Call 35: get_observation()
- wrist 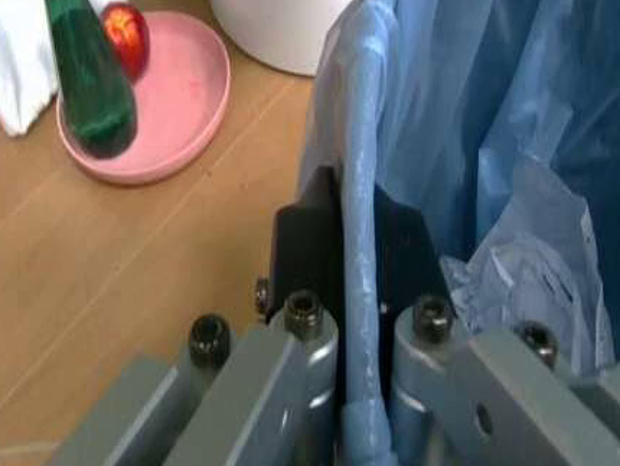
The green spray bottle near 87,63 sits 472 mm from the camera.
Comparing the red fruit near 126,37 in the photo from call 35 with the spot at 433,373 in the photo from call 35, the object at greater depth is the red fruit near 126,37 in the photo from call 35.
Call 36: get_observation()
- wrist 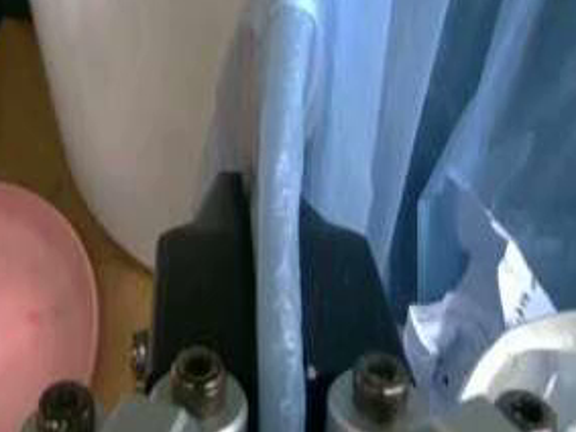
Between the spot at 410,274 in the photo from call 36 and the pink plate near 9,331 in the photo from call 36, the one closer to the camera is the spot at 410,274 in the photo from call 36.
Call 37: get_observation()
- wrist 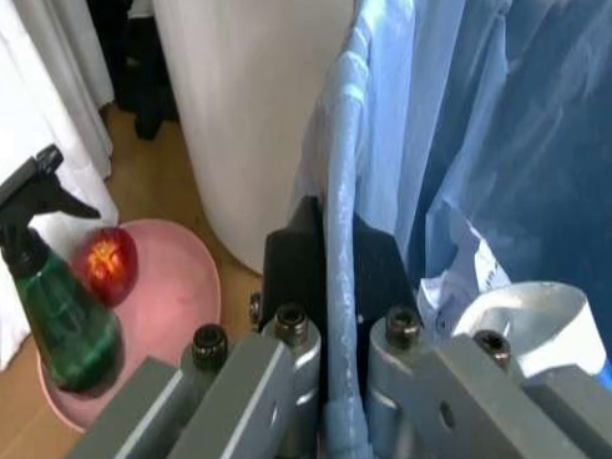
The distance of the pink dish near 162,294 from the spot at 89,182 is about 131 mm.
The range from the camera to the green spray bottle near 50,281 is 349 mm.
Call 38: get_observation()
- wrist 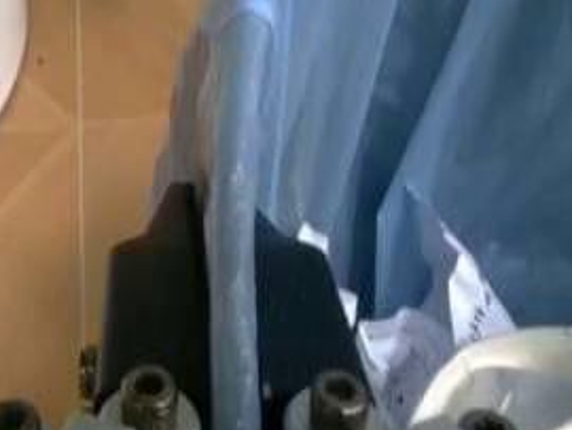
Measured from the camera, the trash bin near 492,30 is 225 mm away.
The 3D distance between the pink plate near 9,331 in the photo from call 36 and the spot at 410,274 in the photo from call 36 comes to 316 mm.
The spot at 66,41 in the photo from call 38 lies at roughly 597 mm from the camera.
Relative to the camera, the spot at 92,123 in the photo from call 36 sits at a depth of 433 mm.
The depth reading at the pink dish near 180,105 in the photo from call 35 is 568 mm.
